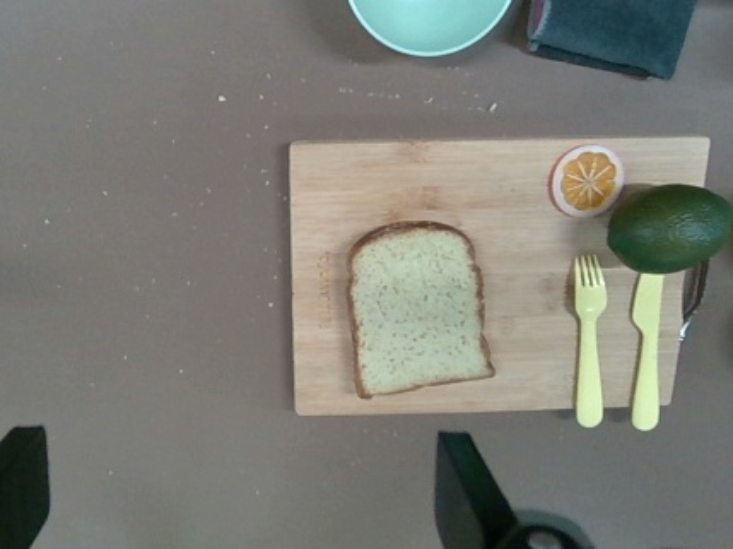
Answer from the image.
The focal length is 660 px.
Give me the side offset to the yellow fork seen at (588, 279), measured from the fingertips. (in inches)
10.0 in to the right to line up with the yellow fork seen at (588, 279).

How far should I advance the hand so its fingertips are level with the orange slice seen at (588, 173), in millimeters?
About 356 mm along the axis.

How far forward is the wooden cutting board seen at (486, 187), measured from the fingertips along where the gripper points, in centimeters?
Estimated 36.3 cm.

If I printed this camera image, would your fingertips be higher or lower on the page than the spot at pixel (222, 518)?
The fingertips are higher in the camera image.

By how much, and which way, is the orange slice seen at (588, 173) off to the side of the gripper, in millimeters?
Looks like 246 mm to the right.

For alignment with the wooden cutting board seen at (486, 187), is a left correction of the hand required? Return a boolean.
false

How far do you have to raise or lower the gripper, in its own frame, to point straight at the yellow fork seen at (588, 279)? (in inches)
The up/down offset of the yellow fork seen at (588, 279) from the tool axis, in the gripper frame, is 1.7 in down.

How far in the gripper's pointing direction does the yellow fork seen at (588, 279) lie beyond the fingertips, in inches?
14.4 in along the approach axis.

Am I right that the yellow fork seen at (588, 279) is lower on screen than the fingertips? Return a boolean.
False.

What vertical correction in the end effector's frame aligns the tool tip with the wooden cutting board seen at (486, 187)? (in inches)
In the gripper's own frame, the vertical correction needed to align with the wooden cutting board seen at (486, 187) is 1.3 in up.

